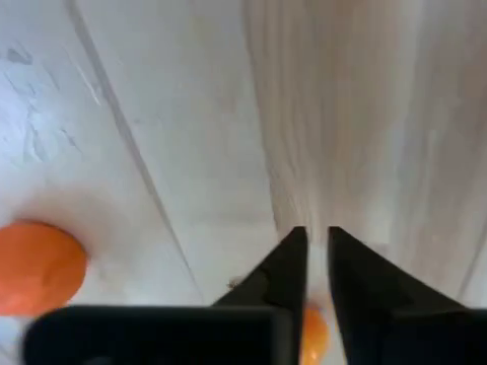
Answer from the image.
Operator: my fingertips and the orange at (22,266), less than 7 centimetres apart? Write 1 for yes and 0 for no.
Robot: 0
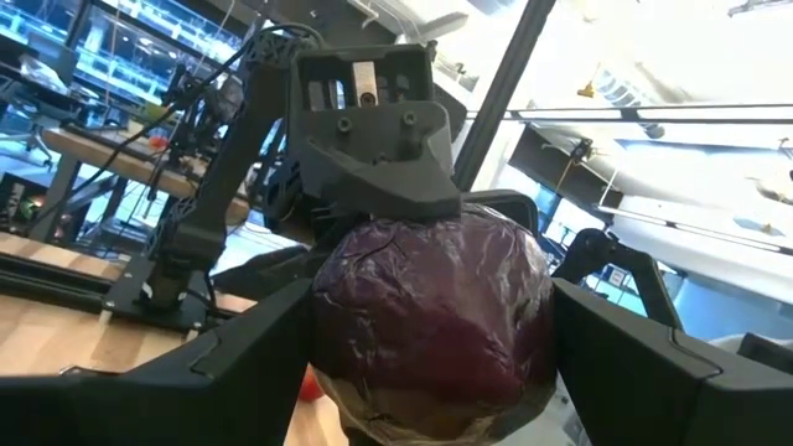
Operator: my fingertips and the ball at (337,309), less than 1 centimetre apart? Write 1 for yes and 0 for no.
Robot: 0
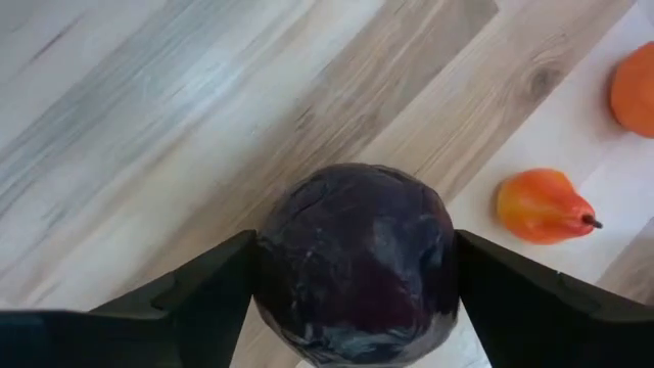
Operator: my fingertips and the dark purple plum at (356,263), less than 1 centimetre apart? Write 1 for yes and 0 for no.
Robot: 0
